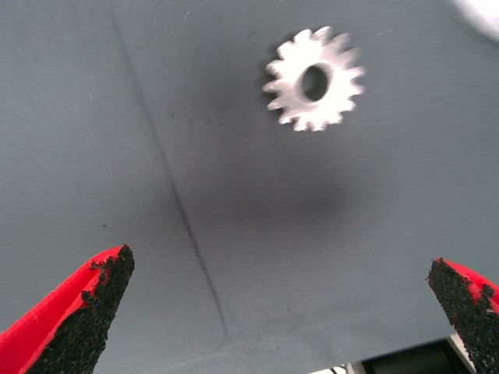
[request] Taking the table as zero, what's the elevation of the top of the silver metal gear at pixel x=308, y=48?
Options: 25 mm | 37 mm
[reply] 25 mm
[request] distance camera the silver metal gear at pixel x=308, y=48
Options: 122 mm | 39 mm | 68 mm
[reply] 122 mm
